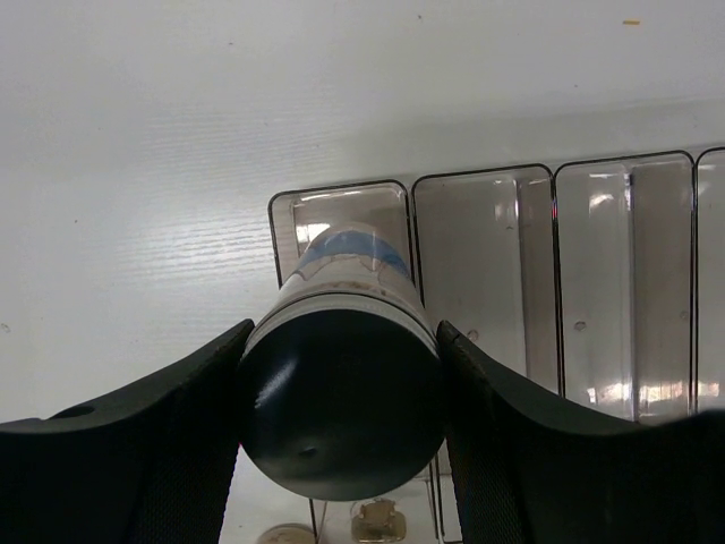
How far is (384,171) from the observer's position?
0.30m

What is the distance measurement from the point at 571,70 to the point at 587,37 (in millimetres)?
22

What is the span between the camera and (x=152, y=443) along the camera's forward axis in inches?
3.07

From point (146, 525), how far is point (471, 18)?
317mm

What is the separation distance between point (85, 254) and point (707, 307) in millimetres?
449

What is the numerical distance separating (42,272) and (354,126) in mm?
247

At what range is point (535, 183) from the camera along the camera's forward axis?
30.4cm

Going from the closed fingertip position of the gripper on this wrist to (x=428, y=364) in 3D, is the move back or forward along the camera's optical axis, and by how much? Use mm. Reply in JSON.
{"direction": "back", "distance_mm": 37}

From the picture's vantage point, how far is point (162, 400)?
0.272 feet

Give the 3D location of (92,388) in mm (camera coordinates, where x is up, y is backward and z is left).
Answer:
(-84, -333, 204)

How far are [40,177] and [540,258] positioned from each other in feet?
1.17

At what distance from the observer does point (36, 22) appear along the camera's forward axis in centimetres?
29.1

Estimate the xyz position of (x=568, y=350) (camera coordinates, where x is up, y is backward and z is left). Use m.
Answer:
(-0.054, -0.323, -0.150)

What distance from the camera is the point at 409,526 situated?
0.35 m

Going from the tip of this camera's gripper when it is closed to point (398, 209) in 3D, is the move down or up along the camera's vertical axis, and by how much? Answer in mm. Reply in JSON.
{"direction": "up", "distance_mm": 63}

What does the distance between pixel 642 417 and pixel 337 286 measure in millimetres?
317

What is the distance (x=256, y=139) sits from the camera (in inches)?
11.86

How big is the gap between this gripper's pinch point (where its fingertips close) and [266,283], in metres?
0.18

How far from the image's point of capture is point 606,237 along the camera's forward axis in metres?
0.31

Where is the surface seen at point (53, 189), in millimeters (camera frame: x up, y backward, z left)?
(60, -308, 216)

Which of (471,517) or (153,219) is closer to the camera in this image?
(471,517)

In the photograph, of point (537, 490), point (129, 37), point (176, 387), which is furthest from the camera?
point (129, 37)

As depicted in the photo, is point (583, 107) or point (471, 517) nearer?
point (471, 517)

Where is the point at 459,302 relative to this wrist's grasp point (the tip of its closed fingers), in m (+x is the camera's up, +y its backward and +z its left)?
(-0.002, -0.169, -0.075)

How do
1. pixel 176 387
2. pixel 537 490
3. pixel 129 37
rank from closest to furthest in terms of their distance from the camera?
pixel 537 490, pixel 176 387, pixel 129 37

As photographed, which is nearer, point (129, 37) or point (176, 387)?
point (176, 387)

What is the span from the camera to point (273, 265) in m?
0.32
